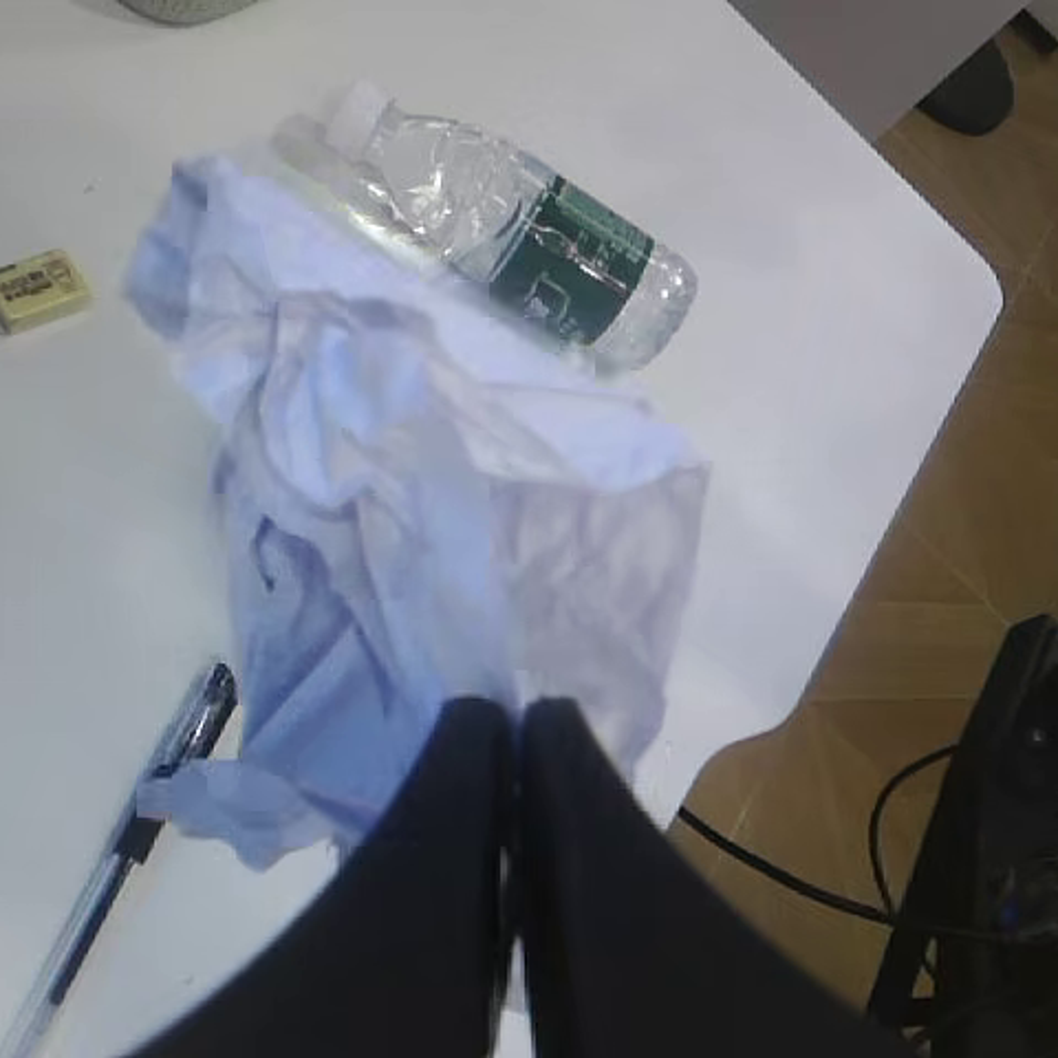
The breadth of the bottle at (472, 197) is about 61 mm.
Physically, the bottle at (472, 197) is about 182 mm in length.
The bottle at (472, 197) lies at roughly 483 mm from the camera.
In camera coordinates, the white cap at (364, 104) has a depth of 482 mm.
